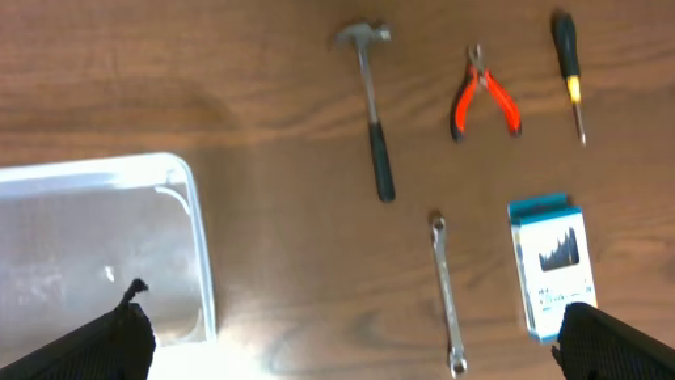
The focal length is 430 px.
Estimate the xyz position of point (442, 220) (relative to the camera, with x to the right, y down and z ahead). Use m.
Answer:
(0.111, 0.032, 0.446)

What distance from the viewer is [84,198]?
0.393m

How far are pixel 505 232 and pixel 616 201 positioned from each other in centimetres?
14.9

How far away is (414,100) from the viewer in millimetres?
449

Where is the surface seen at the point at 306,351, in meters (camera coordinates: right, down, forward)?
(-0.030, 0.159, 0.421)

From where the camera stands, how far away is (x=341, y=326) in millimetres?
428

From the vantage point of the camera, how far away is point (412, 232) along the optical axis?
443 mm

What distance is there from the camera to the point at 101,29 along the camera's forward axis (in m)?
0.401

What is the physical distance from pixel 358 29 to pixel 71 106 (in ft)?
0.932

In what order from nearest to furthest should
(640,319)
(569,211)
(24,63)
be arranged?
(24,63) < (569,211) < (640,319)

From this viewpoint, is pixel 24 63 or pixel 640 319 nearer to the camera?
pixel 24 63

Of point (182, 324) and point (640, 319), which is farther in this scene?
point (640, 319)

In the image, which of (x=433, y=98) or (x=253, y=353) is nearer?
(x=253, y=353)

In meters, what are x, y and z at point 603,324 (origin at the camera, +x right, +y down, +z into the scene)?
(0.051, 0.026, 0.079)

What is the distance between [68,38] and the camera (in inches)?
15.60

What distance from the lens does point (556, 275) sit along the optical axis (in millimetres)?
445

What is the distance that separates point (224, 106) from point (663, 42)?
1.741ft

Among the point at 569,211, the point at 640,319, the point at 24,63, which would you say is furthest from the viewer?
the point at 640,319

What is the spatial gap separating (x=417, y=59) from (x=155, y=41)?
0.264 metres

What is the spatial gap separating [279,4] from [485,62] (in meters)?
0.231

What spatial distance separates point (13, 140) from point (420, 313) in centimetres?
41.7

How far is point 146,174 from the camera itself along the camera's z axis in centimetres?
40.2

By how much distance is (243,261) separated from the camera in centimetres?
41.4
